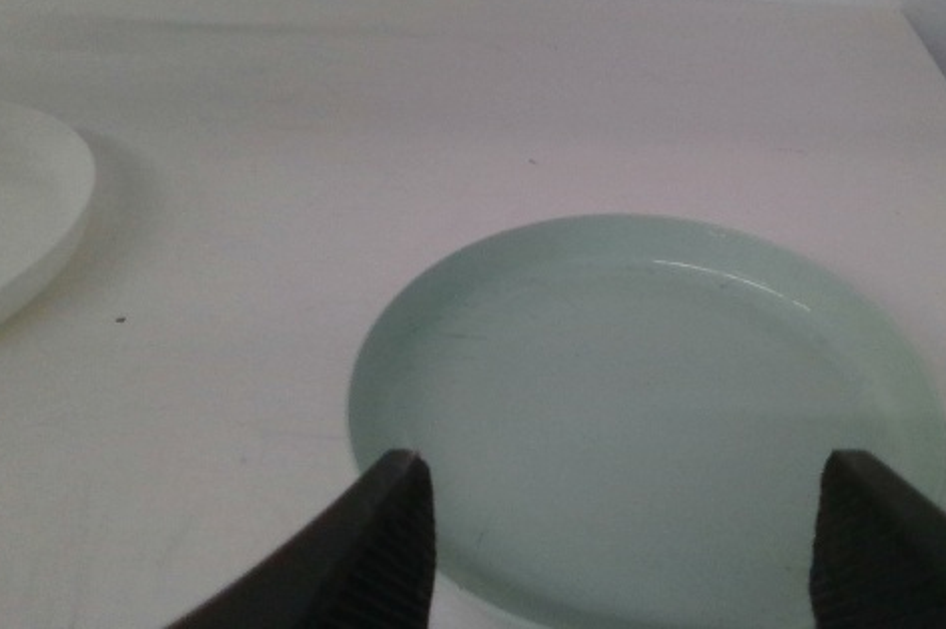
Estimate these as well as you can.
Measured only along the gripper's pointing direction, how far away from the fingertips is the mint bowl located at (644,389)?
0.180 meters
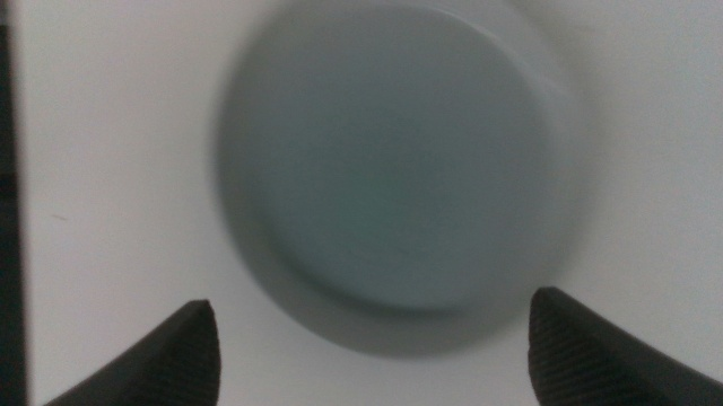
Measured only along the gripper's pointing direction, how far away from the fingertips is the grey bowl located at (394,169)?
0.150 meters
